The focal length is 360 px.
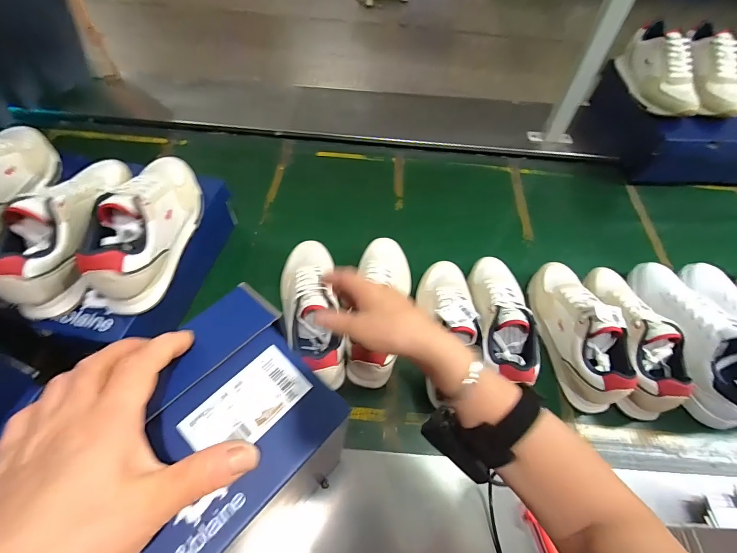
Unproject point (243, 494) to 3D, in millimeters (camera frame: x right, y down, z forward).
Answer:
(-69, 121, 199)

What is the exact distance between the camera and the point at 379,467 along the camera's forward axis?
2.197 ft

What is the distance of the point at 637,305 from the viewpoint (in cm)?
60.6

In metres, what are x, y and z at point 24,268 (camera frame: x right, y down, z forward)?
(-0.436, -0.010, 0.456)

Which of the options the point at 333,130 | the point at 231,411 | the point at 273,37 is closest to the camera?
the point at 231,411

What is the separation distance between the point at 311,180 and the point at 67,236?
491 mm

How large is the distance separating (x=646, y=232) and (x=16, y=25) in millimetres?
1489

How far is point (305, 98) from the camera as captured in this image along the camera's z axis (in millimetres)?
1157

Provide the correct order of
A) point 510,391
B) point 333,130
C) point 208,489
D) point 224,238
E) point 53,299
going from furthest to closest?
point 333,130 → point 224,238 → point 53,299 → point 510,391 → point 208,489

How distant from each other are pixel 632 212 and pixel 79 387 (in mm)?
1082

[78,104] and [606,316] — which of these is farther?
[78,104]

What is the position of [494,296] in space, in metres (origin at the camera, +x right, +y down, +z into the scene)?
(0.209, 0.034, 0.591)

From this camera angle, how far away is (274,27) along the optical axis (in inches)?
87.05

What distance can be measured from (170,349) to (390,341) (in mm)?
166

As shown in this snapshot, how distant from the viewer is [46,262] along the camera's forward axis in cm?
47.8

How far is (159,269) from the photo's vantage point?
525 mm

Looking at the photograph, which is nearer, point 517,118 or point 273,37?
point 517,118

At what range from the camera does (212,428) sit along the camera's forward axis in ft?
0.706

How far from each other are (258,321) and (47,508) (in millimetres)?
133

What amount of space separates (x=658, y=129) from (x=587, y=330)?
568mm

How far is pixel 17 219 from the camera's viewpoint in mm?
499

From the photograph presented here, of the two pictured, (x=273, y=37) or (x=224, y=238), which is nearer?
(x=224, y=238)

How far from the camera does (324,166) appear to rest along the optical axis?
0.882 metres
